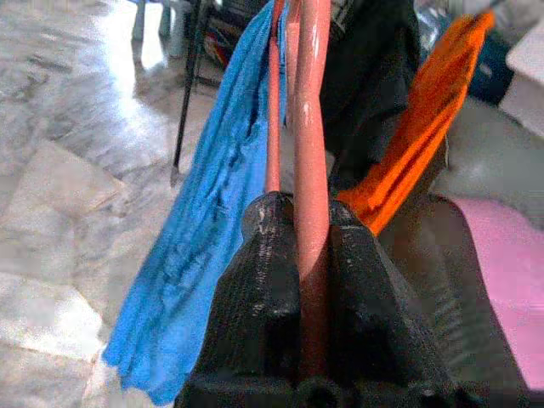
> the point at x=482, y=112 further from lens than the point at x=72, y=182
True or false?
false
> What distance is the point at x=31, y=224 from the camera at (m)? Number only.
0.873
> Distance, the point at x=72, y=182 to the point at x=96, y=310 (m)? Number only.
0.422
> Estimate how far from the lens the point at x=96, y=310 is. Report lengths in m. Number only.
0.778
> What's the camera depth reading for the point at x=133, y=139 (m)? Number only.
1.232
